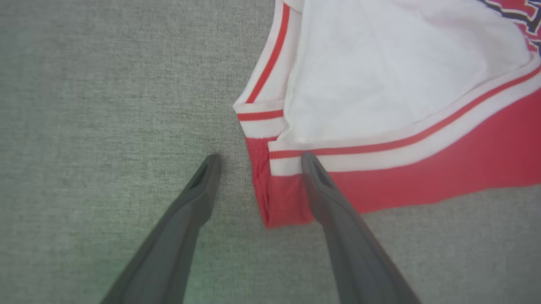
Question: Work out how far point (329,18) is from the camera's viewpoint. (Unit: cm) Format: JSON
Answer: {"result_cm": 10.8}

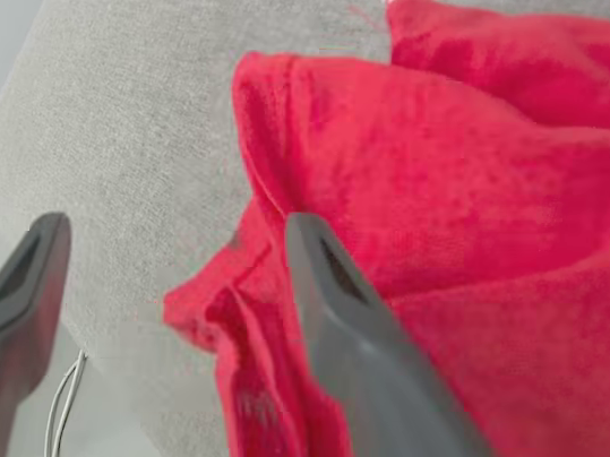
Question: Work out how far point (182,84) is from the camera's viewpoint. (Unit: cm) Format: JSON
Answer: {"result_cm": 25.7}

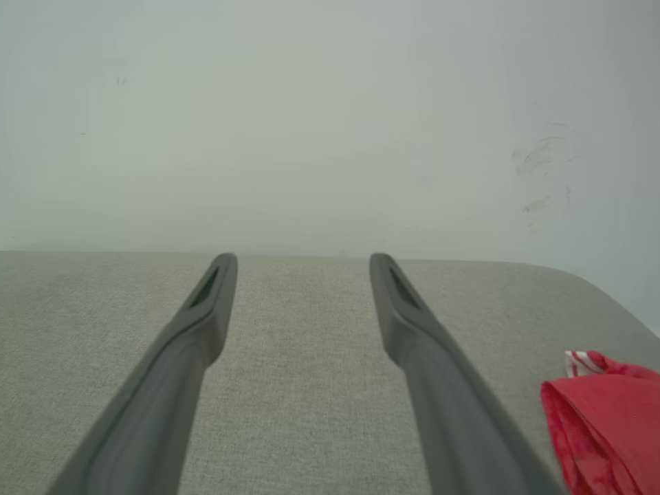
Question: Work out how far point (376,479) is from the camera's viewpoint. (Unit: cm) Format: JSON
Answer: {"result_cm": 21.8}

